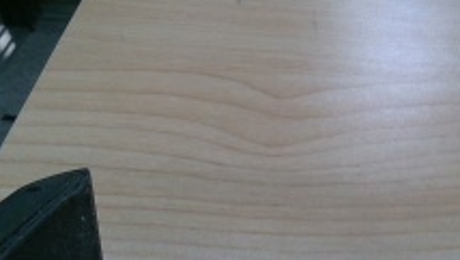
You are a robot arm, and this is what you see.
Tell me how much more distant the surface at (x=293, y=35) is than the surface at (x=430, y=188). Measure in centimeters. Leave out the unit. Answer: 7.0
Let me know the depth of the surface at (x=332, y=73). Measure in centimeters. Leave out the unit. Answer: 21.2
Check whether the distance from the camera to the surface at (x=450, y=151) is below 7 centimetres. Reply YES or NO. Answer: NO
Report the point-to-point distance between the surface at (x=443, y=207) and the surface at (x=430, y=188). Measure in centimeters. Leave out the unit. Answer: 0.9
For this image, is the camera closer to the surface at (x=443, y=207) or not, when compared with the surface at (x=402, y=55)? Reply YES or NO. Answer: YES
What is the distance between the camera and the surface at (x=218, y=110) in centimeters? Leave out the unit. Answer: 19.6
Next, the distance between the surface at (x=450, y=151) and the surface at (x=293, y=35). Measure in centimeters. Leave out the unit. Answer: 9.7
